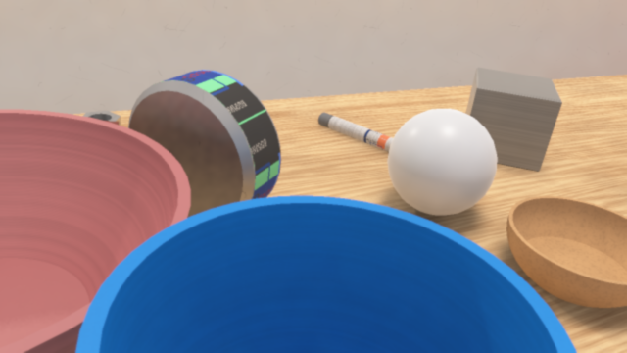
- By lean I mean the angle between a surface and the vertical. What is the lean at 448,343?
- 7 degrees
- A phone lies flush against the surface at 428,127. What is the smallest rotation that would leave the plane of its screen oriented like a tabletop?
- 36 degrees
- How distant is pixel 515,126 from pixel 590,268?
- 13.9 centimetres
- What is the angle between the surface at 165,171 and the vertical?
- 16 degrees
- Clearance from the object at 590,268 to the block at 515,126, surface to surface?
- 9.3 centimetres
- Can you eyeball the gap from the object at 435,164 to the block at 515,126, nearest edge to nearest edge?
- 6.0 centimetres
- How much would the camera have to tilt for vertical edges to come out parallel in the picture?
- 28 degrees
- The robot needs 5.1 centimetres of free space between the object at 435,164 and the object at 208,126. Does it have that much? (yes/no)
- yes
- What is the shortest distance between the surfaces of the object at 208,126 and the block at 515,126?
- 18.3 centimetres
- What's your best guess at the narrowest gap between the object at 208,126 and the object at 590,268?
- 12.8 centimetres
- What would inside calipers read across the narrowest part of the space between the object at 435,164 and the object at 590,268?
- 1.8 centimetres
